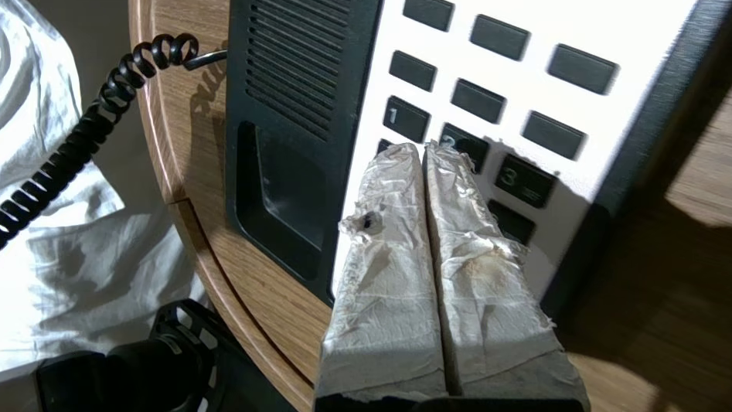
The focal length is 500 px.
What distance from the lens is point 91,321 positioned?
0.675 m

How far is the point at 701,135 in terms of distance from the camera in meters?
0.128

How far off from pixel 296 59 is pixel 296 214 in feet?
0.220

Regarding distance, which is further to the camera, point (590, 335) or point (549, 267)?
point (590, 335)

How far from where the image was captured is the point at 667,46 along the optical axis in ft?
0.317

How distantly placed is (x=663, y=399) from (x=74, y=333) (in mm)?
707

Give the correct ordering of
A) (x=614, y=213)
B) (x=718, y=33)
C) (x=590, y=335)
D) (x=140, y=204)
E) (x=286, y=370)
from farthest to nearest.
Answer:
(x=140, y=204), (x=286, y=370), (x=590, y=335), (x=614, y=213), (x=718, y=33)

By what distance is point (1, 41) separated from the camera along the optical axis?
1.622ft

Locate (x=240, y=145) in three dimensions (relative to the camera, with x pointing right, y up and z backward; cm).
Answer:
(-5.1, 2.5, -20.4)

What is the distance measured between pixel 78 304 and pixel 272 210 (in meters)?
0.568

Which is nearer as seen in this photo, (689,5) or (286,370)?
(689,5)

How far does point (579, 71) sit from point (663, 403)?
116mm

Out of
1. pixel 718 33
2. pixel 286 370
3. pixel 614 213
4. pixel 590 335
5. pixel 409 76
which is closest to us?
pixel 718 33

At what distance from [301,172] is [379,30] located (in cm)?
7.0

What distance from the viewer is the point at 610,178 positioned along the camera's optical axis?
0.112 m

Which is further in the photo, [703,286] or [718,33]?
[703,286]

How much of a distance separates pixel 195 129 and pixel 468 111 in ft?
0.675

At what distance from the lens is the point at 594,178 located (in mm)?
115

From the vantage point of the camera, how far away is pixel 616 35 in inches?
4.01

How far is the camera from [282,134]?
0.609 ft

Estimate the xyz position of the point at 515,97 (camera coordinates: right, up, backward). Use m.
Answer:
(0.037, 0.027, -0.120)

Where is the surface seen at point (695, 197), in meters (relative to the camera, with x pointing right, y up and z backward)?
(0.091, 0.002, -0.134)

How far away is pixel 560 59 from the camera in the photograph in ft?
0.363
